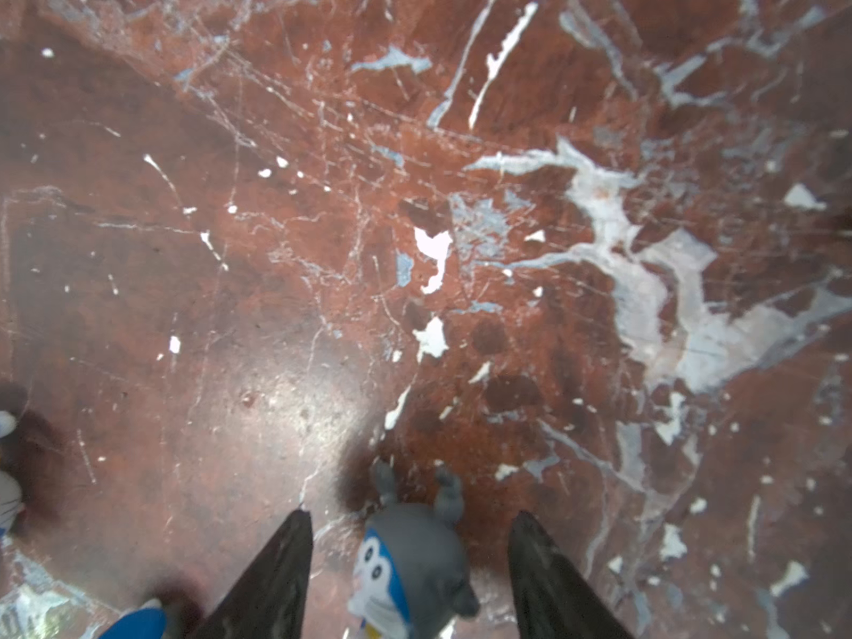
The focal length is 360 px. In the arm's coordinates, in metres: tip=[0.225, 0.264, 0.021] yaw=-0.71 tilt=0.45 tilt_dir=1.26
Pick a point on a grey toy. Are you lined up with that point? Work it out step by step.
Grey toy: at (416, 558)
Going straight down, the gripper lands at: (401, 527)
Gap right in the picture ≈ 0.005 m
Gap up in the picture ≈ -0.003 m
Picture right, in the arm's axes = (cos(yaw), sin(yaw)) = (cos(-0.71), sin(-0.71)) = (0.758, -0.652)
Picture up, in the arm's axes = (-sin(yaw), cos(yaw)) = (0.652, 0.758)
Move = gap right · picture right + gap up · picture up = 0.005 · (0.758, -0.652) + (-0.003) · (0.652, 0.758) = (0.002, -0.006) m
Goal = tip + move = (0.225, 0.264) + (0.002, -0.006) = (0.227, 0.258) m
Length of the move = √(0.002² + (-0.006)²) = 0.006 m
Lined up (within 0.02 m)? 0.006 < 0.02, so yes
